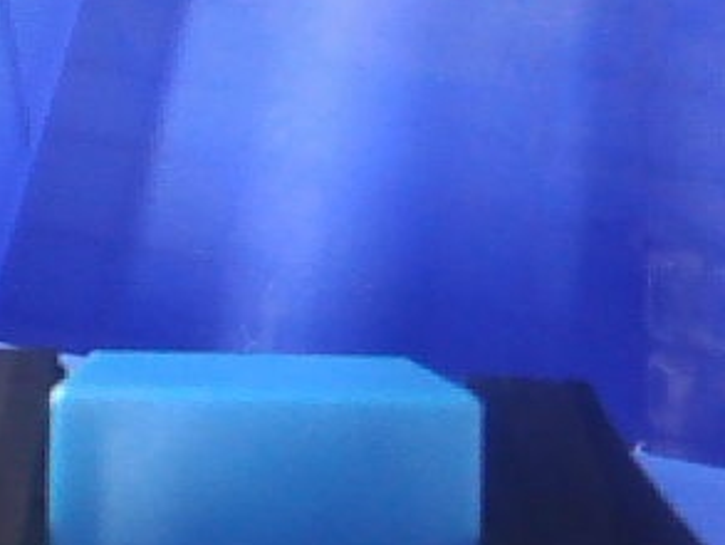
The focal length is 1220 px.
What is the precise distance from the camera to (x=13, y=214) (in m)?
0.348

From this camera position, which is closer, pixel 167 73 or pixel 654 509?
pixel 654 509

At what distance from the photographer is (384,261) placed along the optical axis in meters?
0.369

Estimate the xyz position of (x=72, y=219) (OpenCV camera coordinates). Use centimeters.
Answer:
(-8.5, -1.6, 35.4)

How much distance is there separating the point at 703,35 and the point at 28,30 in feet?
0.771

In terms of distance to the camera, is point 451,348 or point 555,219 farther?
point 555,219

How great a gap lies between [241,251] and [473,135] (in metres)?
0.088

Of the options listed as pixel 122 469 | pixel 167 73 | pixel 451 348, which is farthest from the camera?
pixel 167 73

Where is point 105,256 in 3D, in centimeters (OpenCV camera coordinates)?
(-7.5, -0.5, 35.1)

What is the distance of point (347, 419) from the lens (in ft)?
0.308

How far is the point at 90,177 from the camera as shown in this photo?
36.2cm

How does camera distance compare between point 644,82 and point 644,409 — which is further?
point 644,82

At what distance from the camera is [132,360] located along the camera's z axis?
0.329 feet

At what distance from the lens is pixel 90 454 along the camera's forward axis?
91 mm

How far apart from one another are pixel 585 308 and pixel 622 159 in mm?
57

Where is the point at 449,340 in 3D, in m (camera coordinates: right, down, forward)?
(0.025, 0.019, 0.361)

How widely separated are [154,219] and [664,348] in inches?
6.09

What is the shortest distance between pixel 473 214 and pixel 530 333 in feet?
0.135

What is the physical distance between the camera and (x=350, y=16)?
1.344 feet

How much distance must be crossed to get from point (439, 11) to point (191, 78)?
3.58 inches

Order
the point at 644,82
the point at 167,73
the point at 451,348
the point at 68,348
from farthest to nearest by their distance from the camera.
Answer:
1. the point at 644,82
2. the point at 167,73
3. the point at 451,348
4. the point at 68,348

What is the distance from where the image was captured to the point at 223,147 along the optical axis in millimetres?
376

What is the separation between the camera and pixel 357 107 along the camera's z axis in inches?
15.45
